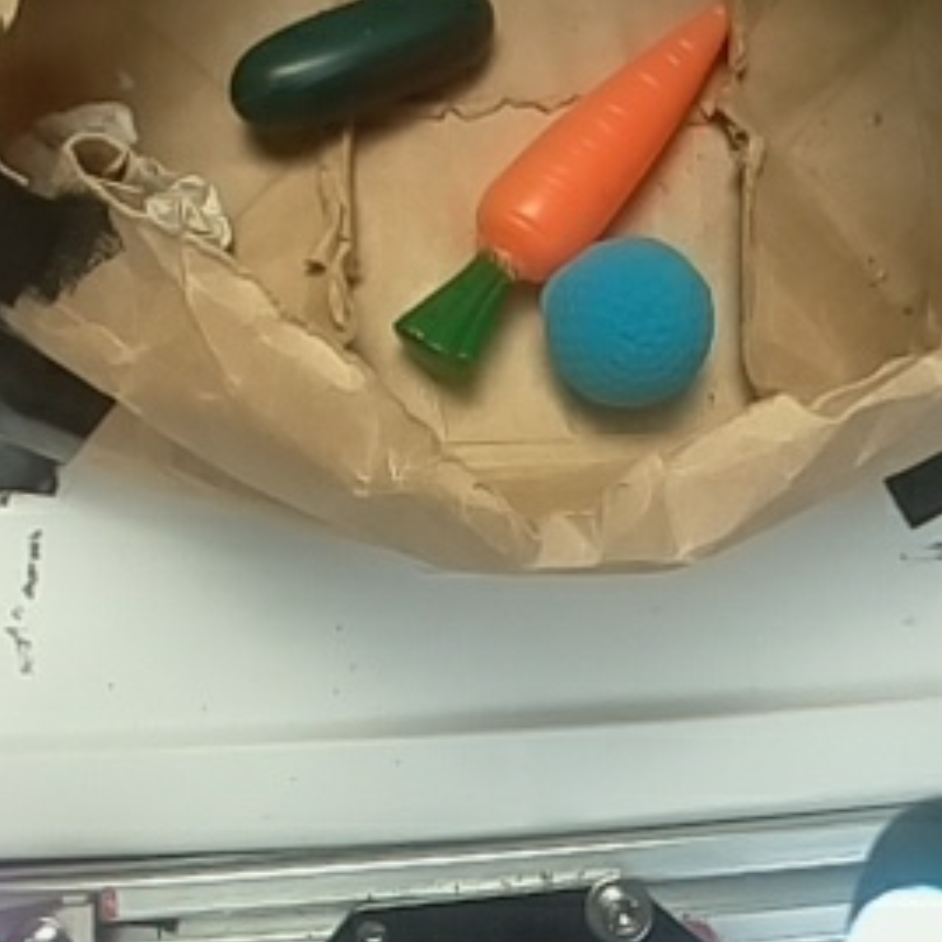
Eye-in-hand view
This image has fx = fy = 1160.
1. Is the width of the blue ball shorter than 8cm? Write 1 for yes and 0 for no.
1
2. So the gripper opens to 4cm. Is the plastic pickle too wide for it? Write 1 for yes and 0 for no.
0
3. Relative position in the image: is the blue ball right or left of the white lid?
Right
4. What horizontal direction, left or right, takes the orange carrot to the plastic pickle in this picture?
Left
